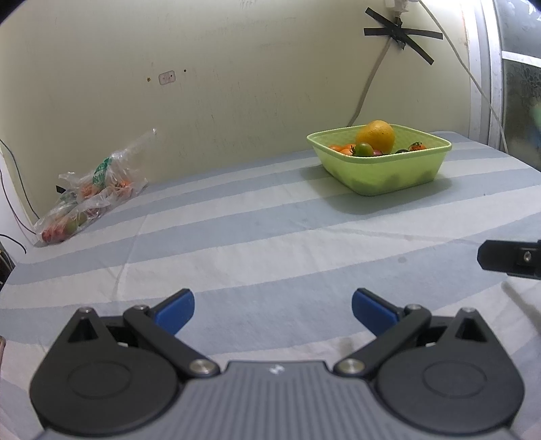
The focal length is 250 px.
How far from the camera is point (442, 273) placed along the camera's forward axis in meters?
0.171

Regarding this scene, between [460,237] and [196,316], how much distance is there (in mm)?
249

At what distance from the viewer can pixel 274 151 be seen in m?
0.514

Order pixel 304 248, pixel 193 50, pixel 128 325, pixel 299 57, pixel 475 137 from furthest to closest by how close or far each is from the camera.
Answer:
pixel 475 137 → pixel 299 57 → pixel 193 50 → pixel 304 248 → pixel 128 325

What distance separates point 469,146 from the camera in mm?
406

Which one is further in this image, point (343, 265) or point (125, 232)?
point (125, 232)

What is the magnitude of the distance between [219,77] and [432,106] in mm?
506

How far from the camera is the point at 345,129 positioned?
0.386m

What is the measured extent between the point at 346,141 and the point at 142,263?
35.4 centimetres

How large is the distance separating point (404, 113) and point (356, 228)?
1.423 ft

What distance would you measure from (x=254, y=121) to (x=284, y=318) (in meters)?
0.419

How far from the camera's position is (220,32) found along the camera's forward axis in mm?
360

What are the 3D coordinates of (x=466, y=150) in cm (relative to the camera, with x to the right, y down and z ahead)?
(38.6, -16.7, 38.2)

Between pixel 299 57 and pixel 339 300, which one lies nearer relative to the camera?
pixel 339 300

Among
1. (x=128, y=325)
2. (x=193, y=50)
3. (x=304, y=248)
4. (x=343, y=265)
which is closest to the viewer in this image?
(x=128, y=325)

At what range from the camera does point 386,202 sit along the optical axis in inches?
10.56

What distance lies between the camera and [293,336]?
0.520 ft

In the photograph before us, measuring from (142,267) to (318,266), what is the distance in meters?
0.189

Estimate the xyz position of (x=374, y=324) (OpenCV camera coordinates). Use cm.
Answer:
(4.6, 4.3, 10.7)

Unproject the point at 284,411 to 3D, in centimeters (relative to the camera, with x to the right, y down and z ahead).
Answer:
(0.2, 3.9, 4.5)

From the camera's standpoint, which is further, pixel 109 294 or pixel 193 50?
pixel 193 50

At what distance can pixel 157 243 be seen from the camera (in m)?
0.284

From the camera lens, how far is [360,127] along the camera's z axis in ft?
1.266
